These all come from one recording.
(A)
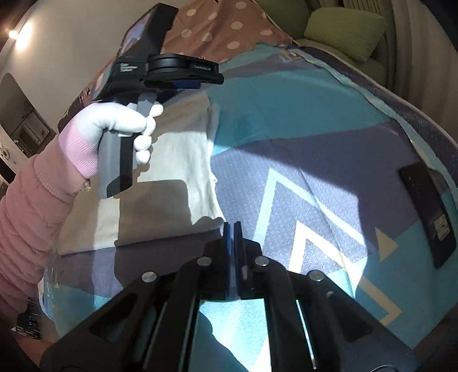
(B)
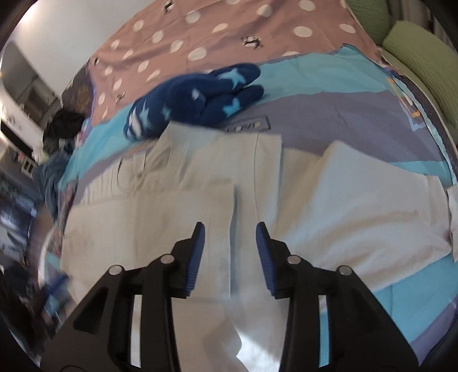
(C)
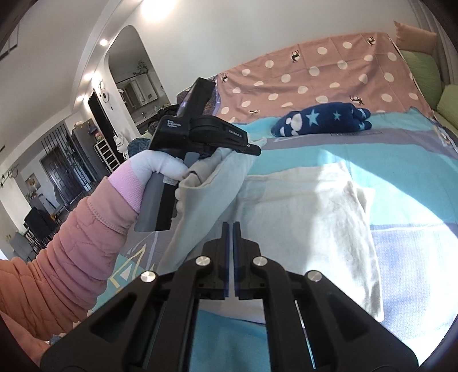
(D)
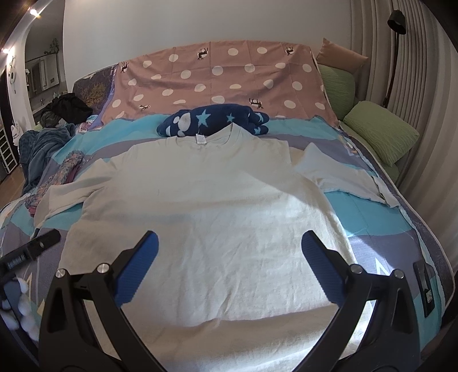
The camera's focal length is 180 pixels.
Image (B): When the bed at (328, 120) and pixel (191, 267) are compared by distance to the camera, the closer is pixel (191, 267).
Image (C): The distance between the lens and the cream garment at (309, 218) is 245 millimeters.
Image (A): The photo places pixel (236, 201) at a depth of 172 millimeters.
